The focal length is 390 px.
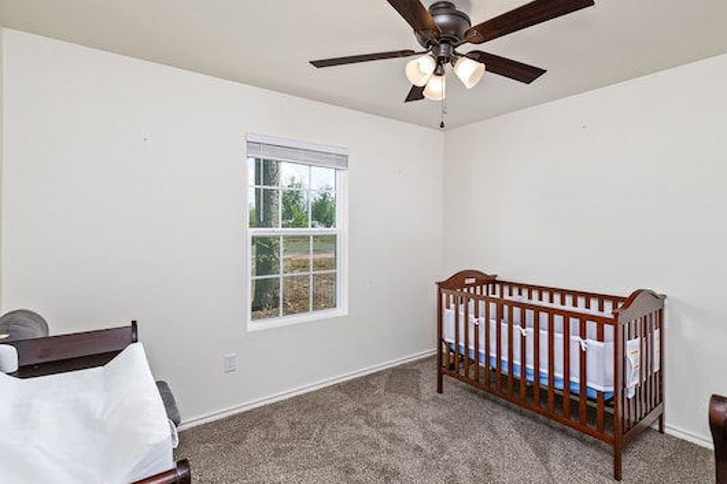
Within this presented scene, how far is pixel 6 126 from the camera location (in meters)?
2.06

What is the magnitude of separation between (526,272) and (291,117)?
219 centimetres

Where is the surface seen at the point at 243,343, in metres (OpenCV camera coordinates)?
(-0.81, 0.69, 2.77)

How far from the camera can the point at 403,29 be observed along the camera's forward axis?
181cm

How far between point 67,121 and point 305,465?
2232 mm

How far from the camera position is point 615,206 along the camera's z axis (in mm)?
2483

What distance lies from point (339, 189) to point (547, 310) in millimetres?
1822

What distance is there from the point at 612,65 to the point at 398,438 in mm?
2542

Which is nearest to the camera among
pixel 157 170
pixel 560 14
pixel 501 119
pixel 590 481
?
pixel 560 14

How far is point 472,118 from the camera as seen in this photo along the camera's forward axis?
3.29m

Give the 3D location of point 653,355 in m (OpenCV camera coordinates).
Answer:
(1.72, 0.67, 2.19)

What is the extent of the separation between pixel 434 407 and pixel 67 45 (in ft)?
10.0

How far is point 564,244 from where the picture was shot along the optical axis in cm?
278

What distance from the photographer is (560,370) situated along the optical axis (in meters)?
2.19

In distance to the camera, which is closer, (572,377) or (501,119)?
(572,377)

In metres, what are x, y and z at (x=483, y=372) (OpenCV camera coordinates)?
(0.95, 1.02, 3.01)

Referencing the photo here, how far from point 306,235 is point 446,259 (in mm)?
1466

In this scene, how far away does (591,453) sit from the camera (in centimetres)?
211

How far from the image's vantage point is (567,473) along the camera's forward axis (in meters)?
1.95

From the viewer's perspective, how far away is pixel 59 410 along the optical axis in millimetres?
1151

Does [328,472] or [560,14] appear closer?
[560,14]

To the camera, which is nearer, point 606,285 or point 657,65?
point 657,65

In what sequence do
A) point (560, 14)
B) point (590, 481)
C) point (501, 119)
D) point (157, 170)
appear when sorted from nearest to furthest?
point (560, 14) → point (590, 481) → point (157, 170) → point (501, 119)
